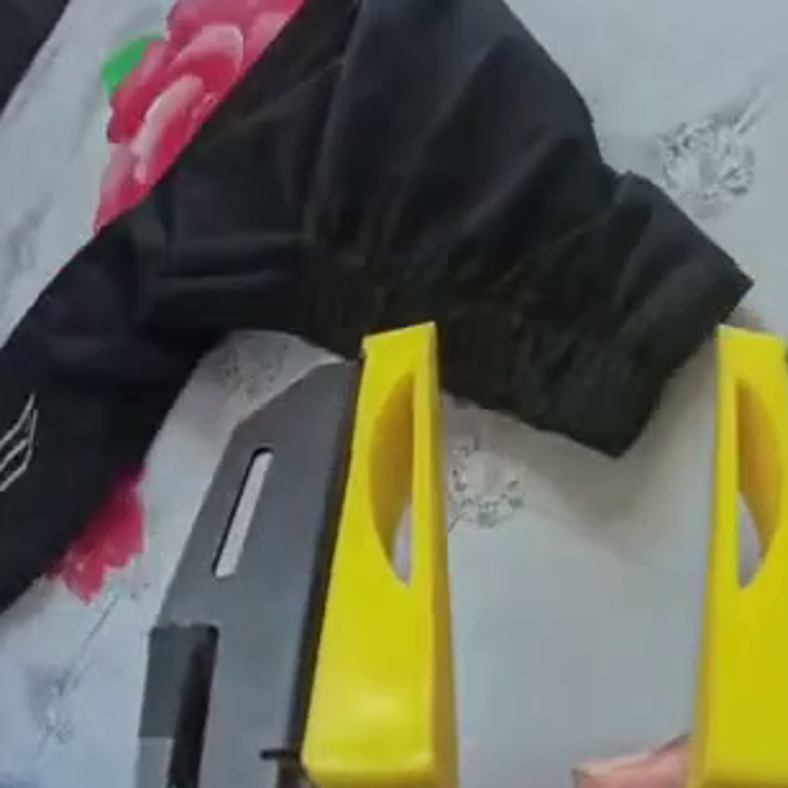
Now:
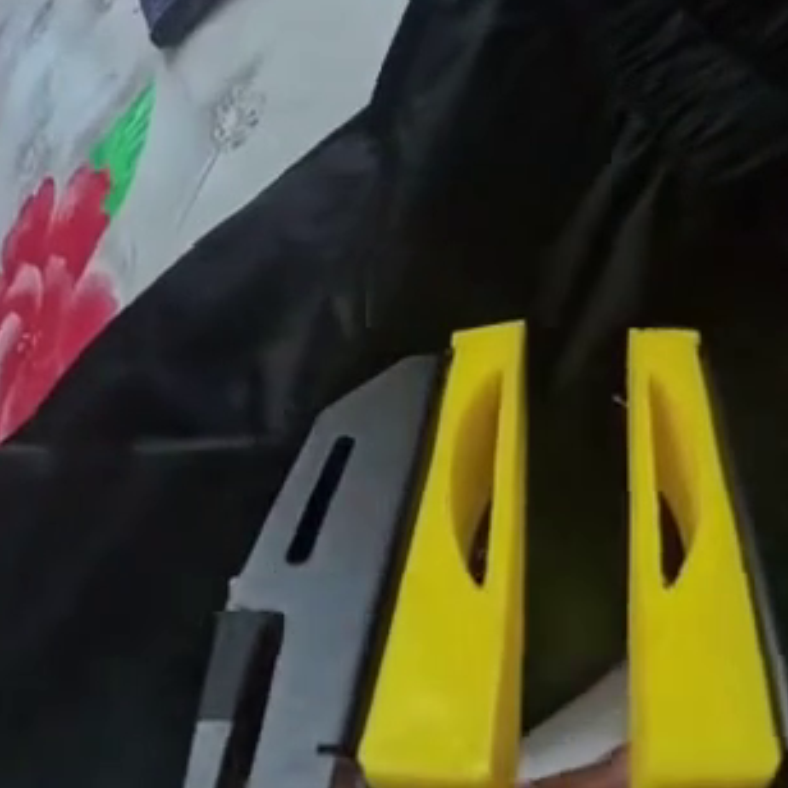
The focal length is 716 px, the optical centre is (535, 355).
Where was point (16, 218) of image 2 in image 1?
out of view
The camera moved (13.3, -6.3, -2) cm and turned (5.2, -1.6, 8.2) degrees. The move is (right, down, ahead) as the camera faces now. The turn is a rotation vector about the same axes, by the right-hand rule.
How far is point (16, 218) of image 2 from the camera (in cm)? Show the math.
In image 1: out of view, so can't triangulate
Depth by eye: about 40.9 cm
